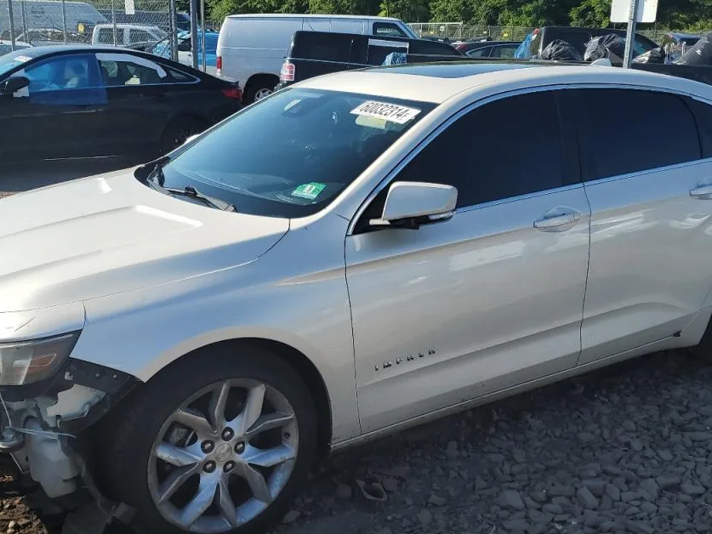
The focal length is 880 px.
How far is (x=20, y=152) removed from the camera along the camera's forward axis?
1036 centimetres

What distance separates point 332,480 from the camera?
12.0ft

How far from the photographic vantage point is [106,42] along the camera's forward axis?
23974 mm

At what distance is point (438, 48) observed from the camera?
1308cm

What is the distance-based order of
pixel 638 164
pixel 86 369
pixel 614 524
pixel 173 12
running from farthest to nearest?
pixel 173 12 > pixel 638 164 > pixel 614 524 > pixel 86 369

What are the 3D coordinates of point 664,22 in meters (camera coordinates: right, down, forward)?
(17.23, -13.64, 49.60)

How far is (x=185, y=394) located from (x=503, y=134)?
5.92ft

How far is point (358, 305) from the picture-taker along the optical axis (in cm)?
323

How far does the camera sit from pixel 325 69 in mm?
12825

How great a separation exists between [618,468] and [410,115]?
1.76m

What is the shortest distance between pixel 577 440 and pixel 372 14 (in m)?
51.3

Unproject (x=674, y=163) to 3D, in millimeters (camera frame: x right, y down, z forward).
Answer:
(1539, -499, 4285)

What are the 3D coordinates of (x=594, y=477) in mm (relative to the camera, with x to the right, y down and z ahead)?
(1007, 891, 3712)

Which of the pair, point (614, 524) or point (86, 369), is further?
point (614, 524)

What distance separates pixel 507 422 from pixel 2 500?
2251 mm

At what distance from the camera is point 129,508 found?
2.90m

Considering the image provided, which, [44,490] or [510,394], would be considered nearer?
[44,490]

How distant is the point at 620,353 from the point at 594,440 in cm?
44

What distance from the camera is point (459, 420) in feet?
13.7

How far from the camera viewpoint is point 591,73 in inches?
168

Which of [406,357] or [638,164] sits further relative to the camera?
[638,164]

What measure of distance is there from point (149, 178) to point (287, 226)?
1.17 meters

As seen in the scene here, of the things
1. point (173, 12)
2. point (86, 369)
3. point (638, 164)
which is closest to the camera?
point (86, 369)
